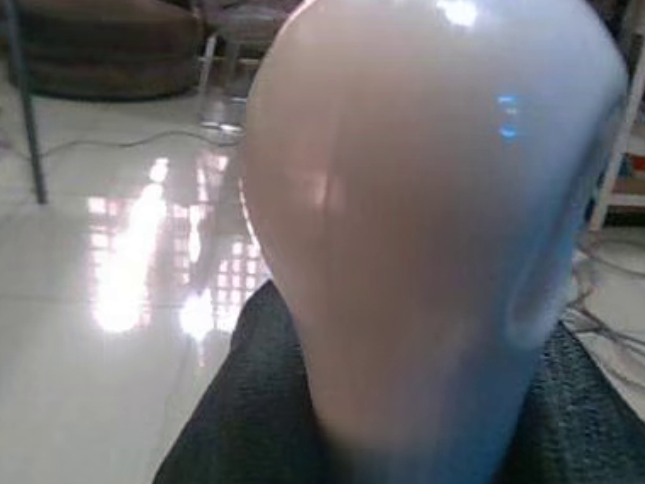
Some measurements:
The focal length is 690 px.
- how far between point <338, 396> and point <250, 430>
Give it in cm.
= 0.9
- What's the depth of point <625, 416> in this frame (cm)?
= 6.5
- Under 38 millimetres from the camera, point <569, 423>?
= No
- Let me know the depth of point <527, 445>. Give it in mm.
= 63
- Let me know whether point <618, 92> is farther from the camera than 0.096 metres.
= No
